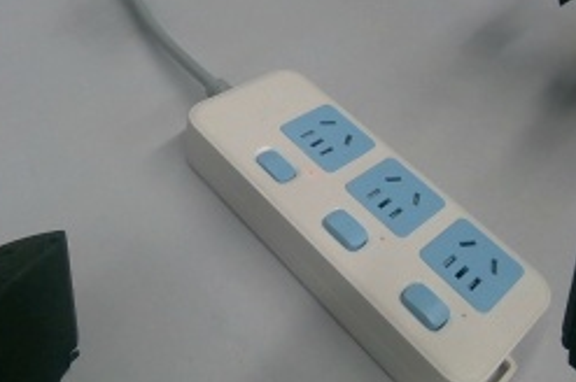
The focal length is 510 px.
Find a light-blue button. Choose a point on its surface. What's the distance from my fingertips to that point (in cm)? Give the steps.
Where the fingertips would meet: at (316, 248), depth: about 11.4 cm
Light-blue button: at (418, 299), depth: about 18.7 cm
Forward = object depth - fingertip depth = 18.7 - 11.4 = 7.3 cm
Right of the fingertips: about 4.4 cm
Down from the fingertips: about 2.4 cm
Total distance = sqrt(forward^2 + right^2 + down^2) = sqrt(7.3^2 + 4.4^2 + 2.4^2) = 8.9 cm
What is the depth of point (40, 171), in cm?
23.2
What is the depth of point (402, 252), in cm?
20.2
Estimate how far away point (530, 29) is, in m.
0.391
